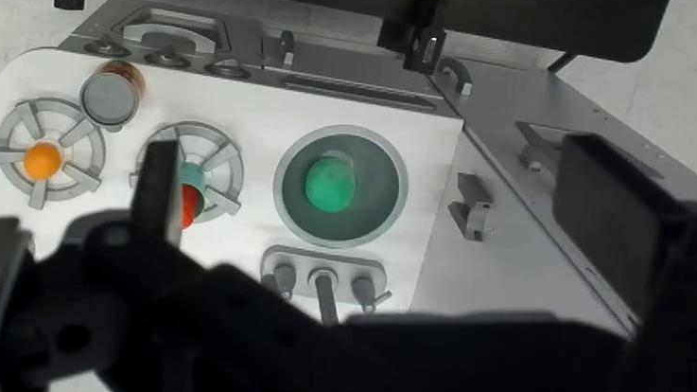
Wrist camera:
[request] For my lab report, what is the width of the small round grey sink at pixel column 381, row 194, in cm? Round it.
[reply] 16 centimeters
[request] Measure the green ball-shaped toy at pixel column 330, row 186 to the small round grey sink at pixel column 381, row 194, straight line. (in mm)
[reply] 64 millimeters
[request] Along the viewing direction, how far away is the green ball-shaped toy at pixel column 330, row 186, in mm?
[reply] 847 millimeters
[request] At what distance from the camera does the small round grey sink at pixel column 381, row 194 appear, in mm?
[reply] 849 millimeters
